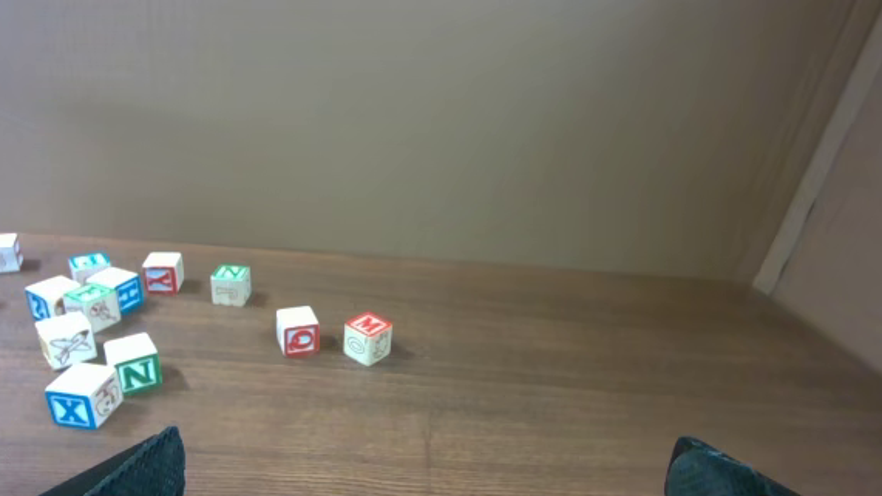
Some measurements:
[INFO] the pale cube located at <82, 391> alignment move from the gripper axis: left: 222 mm / down: 129 mm
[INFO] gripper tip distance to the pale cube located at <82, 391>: 317 mm
